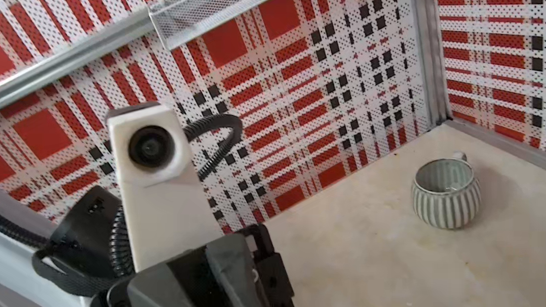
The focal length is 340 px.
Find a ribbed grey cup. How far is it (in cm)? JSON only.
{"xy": [450, 201], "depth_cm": 50.3}
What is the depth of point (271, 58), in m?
0.67
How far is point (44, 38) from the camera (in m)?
0.55
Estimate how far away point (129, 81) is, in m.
0.62
